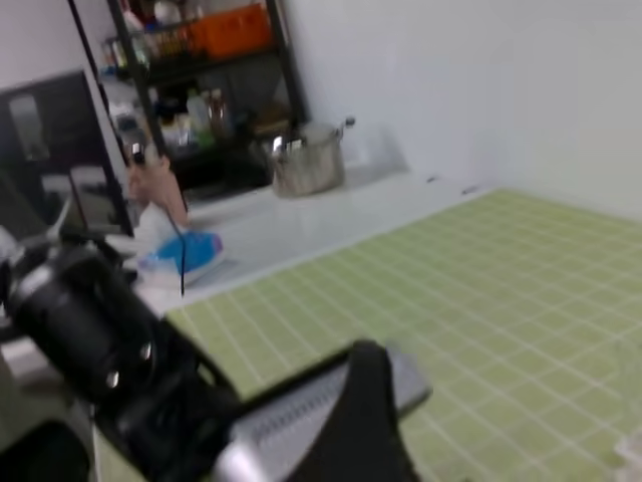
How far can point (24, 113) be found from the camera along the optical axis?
4.114 ft

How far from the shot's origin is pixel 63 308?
1.055 ft

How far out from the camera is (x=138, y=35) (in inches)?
78.20

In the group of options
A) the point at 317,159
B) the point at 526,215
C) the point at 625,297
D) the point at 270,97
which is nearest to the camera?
the point at 625,297

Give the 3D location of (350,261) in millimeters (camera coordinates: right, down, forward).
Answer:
(67, 6, 1011)

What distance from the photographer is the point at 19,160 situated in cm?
131.7

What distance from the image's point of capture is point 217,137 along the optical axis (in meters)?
1.931

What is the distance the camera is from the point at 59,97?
1.181 m

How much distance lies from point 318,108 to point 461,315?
1.206 metres

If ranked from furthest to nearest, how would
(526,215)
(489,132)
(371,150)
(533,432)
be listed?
(371,150), (489,132), (526,215), (533,432)

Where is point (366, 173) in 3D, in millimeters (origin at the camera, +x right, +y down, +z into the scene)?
(140, -212, 1520)

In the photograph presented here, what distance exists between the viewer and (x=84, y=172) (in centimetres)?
122.2

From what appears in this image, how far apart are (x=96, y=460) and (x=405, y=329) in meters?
0.386

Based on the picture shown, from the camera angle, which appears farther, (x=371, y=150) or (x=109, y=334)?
(x=371, y=150)

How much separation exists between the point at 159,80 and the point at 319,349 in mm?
1304

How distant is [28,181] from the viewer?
132.7 cm

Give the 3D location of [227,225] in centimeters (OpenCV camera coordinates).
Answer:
(-18.6, -7.3, 136.1)

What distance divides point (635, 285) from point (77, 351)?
2.217 ft

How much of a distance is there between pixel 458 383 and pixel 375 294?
25.2cm

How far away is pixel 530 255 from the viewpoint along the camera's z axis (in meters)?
0.891

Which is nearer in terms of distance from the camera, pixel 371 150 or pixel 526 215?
pixel 526 215

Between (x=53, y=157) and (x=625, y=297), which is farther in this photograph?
(x=53, y=157)

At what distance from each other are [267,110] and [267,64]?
0.487 ft
